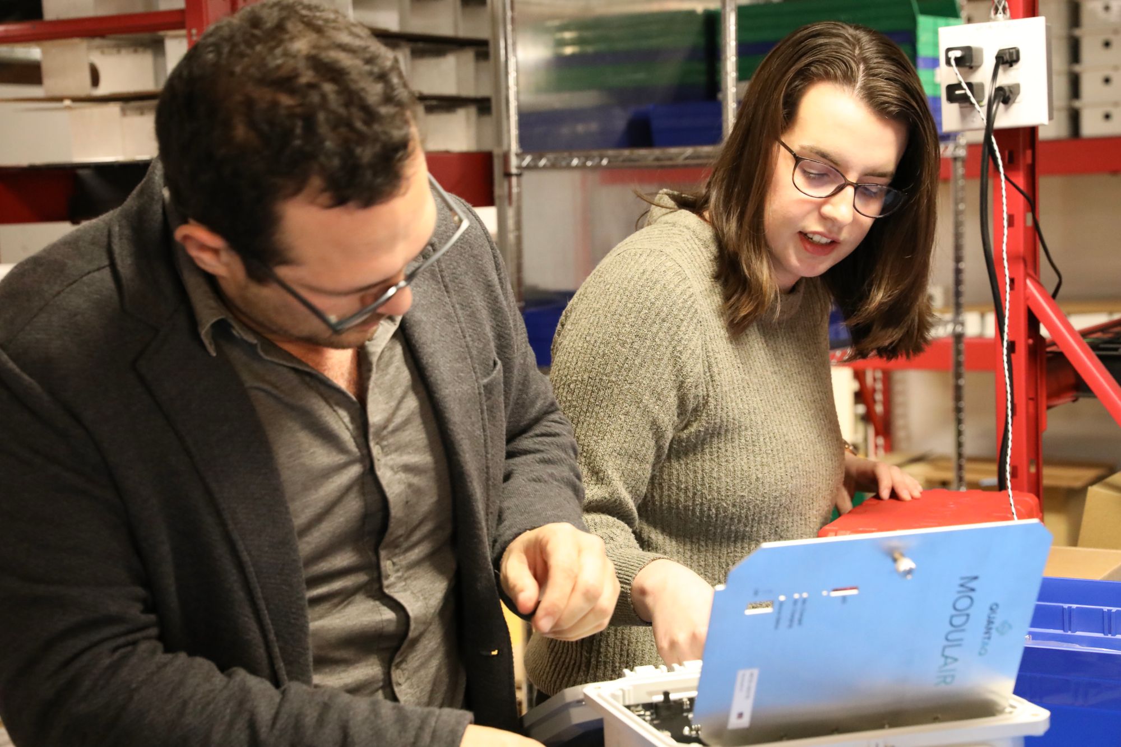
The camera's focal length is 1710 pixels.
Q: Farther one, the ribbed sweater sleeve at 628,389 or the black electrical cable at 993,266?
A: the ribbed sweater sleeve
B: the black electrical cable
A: B
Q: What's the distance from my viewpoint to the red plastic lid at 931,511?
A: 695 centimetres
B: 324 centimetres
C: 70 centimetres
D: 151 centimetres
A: D
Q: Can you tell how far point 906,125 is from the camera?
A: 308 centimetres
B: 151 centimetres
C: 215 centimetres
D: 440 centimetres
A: B
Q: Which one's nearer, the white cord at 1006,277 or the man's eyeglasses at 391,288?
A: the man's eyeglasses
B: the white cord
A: A
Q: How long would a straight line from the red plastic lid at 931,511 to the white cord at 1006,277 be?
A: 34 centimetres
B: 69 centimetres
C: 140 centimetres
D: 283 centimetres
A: A
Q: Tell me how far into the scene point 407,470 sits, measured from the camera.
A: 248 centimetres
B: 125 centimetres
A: B
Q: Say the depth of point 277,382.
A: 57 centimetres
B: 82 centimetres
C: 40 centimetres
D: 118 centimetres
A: D
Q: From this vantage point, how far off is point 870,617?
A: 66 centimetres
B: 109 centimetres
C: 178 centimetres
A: B
